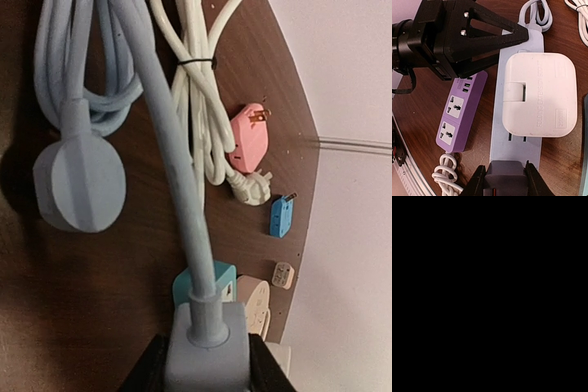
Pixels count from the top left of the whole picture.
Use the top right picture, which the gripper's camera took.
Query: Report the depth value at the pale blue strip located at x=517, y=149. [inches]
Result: Somewhere near 4.1 in.
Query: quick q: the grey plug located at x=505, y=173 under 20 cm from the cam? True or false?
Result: true
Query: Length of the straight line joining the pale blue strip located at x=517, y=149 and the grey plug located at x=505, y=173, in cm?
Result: I get 3.2 cm.
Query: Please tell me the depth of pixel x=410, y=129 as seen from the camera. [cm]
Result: 35.3 cm or so.
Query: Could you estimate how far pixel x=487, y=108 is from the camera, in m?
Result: That's 0.238 m.
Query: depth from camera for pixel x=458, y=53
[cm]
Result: Close to 10.9 cm.
